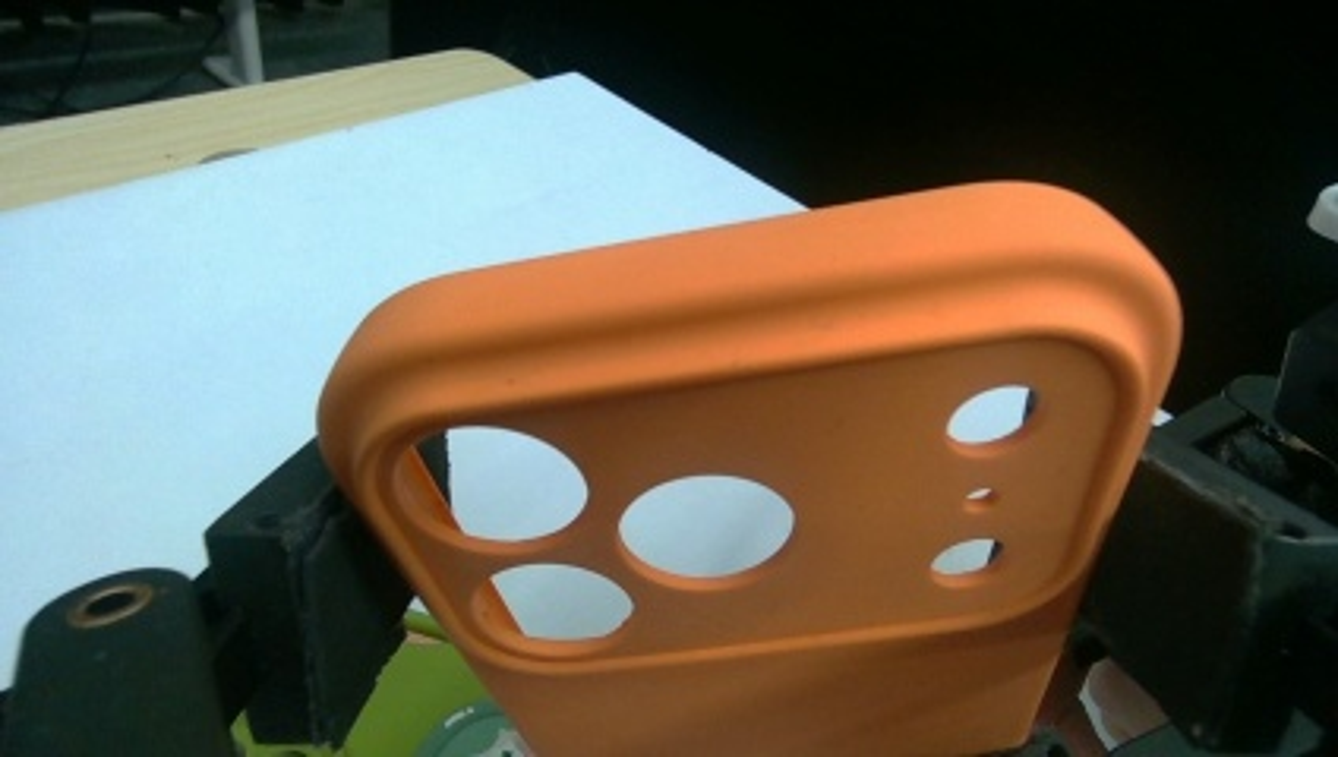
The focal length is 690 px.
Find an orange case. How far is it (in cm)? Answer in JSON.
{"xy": [768, 351], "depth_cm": 5.6}
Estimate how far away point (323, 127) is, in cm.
40.8
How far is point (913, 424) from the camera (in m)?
0.06
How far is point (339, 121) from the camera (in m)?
0.41
